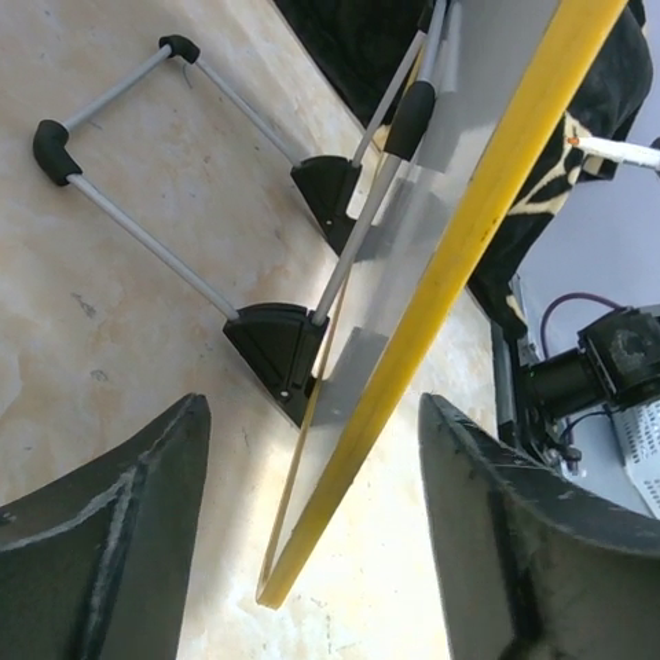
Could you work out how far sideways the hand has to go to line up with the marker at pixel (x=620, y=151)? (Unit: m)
Roughly 0.160 m right for the marker at pixel (x=620, y=151).
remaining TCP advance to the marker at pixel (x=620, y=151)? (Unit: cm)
I'd say 18.7 cm.
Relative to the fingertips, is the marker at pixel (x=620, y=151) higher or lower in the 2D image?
The marker at pixel (x=620, y=151) is higher in the 2D image.
